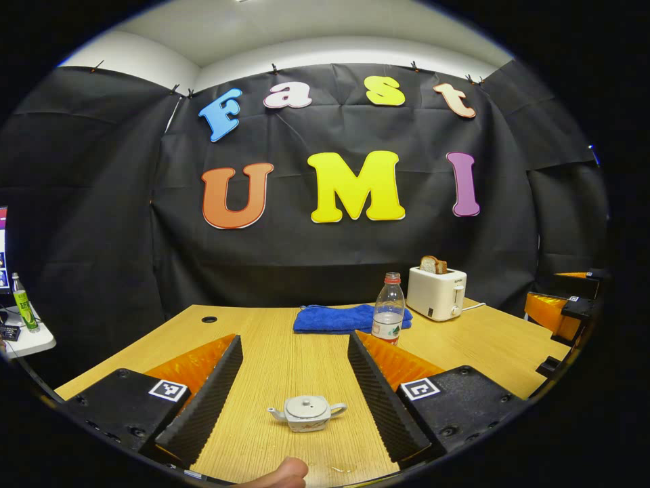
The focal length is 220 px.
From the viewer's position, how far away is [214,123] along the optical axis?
0.781 metres

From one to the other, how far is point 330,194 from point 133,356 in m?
0.820

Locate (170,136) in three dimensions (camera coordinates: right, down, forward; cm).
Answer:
(-73.1, -61.1, 72.9)

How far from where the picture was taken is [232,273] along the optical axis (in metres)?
0.737

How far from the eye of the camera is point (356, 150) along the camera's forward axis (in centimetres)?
75.0

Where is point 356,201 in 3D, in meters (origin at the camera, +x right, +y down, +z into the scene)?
(0.114, -0.170, 0.751)

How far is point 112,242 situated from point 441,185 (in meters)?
1.270

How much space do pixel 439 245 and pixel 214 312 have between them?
869 millimetres

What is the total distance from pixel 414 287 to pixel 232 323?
606 mm

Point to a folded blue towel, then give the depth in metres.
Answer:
(332, 318), 0.594 metres

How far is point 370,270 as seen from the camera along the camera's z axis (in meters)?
0.754

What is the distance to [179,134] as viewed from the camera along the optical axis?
29.36 inches

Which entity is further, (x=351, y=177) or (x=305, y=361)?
(x=351, y=177)

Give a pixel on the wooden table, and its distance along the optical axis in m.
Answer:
[286,352], 0.438 m

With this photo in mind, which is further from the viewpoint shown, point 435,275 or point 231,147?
point 231,147

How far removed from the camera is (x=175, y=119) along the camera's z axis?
2.435 ft

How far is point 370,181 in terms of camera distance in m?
0.749

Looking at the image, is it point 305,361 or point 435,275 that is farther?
point 435,275

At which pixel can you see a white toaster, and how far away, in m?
(437, 292), 0.551 m

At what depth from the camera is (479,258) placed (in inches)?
29.16
